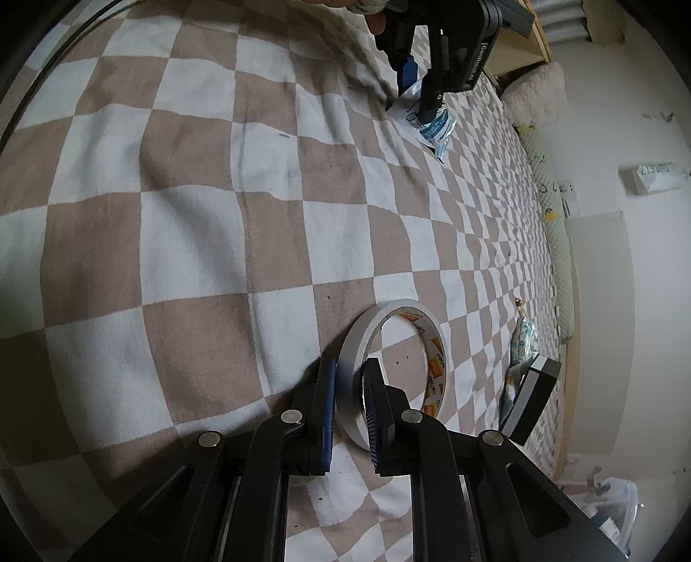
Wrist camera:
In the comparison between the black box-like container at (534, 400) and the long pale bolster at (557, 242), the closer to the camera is the black box-like container.
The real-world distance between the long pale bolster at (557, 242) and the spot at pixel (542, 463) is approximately 31.5 inches.
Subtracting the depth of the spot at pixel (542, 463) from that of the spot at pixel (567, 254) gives 6.5 inches.
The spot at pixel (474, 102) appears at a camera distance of 14.3 inches.
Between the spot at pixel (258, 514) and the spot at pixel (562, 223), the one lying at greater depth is the spot at pixel (562, 223).
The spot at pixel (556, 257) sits 29.8 inches from the camera.
